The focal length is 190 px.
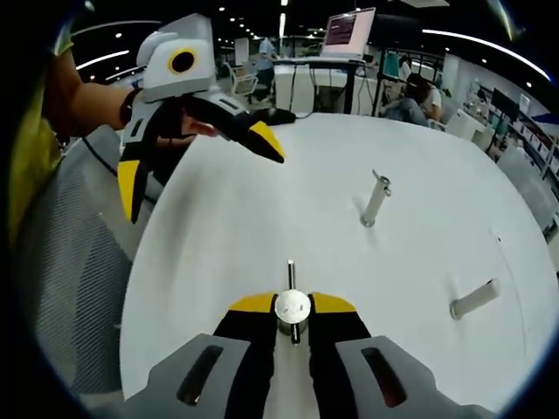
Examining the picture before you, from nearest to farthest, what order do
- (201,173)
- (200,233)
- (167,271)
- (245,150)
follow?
(167,271) < (200,233) < (201,173) < (245,150)

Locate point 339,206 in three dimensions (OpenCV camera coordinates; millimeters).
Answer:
(64, -8, 225)

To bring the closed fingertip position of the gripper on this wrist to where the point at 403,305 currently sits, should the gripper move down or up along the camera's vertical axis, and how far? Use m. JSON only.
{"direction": "down", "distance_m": 0.028}

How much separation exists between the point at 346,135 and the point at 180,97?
1.100 feet

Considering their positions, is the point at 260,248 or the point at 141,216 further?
the point at 141,216

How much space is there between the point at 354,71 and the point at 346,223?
2.489 ft

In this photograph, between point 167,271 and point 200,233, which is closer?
point 167,271

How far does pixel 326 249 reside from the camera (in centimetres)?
18.5

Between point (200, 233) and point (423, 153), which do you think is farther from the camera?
point (423, 153)

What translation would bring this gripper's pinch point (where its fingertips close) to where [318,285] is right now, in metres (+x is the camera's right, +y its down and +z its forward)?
(0.023, 0.004, 0.033)

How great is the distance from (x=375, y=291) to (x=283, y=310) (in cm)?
9.9

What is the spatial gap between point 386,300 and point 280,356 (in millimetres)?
107

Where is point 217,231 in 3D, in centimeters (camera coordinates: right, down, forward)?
(-8.1, 2.2, 20.0)

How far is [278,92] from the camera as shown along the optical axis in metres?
1.696

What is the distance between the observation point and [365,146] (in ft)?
1.112

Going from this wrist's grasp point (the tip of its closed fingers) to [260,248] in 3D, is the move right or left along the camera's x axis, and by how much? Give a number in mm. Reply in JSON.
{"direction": "left", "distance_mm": 32}

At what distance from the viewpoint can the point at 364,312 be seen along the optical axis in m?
0.137

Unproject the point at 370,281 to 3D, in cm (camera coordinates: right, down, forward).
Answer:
(8.0, 6.6, 15.8)

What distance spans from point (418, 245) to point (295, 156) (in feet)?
0.766

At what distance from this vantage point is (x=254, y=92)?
2.343 metres

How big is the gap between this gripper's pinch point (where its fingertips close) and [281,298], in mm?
22

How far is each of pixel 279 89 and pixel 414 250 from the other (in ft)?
6.673

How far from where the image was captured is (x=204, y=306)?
14.2 centimetres

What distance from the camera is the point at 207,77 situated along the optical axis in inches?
5.61

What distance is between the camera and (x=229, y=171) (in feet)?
0.918

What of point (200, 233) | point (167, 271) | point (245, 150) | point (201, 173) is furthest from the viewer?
point (245, 150)

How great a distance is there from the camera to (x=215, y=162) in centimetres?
30.1
